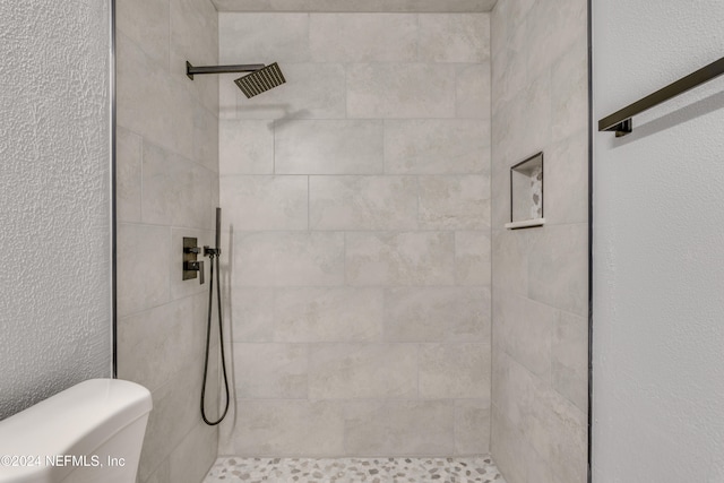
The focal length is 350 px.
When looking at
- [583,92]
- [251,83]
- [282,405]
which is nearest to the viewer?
[583,92]

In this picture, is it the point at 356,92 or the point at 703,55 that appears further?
the point at 356,92

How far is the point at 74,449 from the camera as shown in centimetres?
56

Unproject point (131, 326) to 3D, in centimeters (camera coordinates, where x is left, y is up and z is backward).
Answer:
(72, -26, -111)

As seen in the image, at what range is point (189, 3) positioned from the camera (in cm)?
150

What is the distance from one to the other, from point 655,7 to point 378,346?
5.29 ft

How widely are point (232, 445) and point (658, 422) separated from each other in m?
1.82

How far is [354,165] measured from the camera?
6.07 ft

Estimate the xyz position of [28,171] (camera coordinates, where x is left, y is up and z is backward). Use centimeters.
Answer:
(69, 15, -74)

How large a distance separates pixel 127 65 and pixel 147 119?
17 cm

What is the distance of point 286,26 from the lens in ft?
6.04

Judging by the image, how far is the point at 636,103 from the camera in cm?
74

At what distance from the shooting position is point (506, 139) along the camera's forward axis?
5.39 feet

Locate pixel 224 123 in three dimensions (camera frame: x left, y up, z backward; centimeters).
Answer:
(72, 61, -184)

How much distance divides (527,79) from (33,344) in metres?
1.73

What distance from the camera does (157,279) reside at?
1259mm

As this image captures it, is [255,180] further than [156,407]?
Yes

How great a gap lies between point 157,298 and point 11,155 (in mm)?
677

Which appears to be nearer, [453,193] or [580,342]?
[580,342]

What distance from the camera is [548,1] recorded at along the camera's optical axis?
4.08 ft

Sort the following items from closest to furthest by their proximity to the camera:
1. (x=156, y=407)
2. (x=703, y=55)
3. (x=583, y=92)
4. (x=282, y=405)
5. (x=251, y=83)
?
(x=703, y=55) < (x=583, y=92) < (x=156, y=407) < (x=251, y=83) < (x=282, y=405)

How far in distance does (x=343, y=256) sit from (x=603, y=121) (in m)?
1.26

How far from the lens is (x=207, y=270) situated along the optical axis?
5.71 ft
